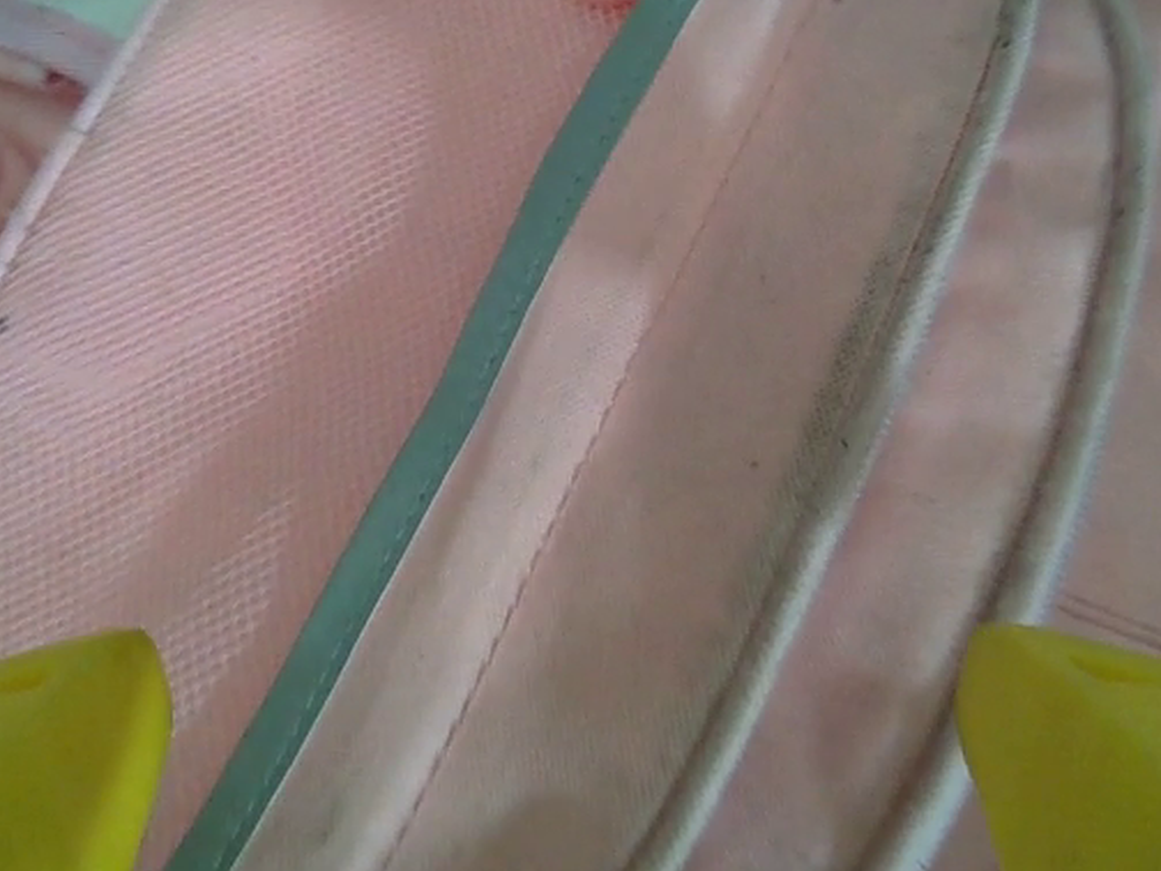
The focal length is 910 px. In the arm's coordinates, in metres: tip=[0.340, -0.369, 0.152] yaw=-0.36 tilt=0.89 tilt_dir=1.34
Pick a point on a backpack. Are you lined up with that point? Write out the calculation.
Backpack: pixel (339, 247)
Spot straight below the gripper: (596, 693)
Offset right in the image: about -0.042 m
Offset up in the image: about 0.072 m
Image right, in the arm's axes = (cos(yaw), sin(yaw)) = (cos(-0.36), sin(-0.36)) = (0.936, -0.352)
Image up, in the arm's axes = (-sin(yaw), cos(yaw)) = (0.352, 0.936)
Move = offset right * image right + offset up * image up = -0.042 * (0.936, -0.352) + 0.072 * (0.352, 0.936) = (-0.014, 0.082) m
New position = tip + move = (0.340, -0.369) + (-0.014, 0.082) = (0.326, -0.287) m
Length of the move = sqrt((-0.014)^2 + 0.082^2) = 0.083 m
Lined up (within 0.02 m)? 0.083 >= 0.02, so no
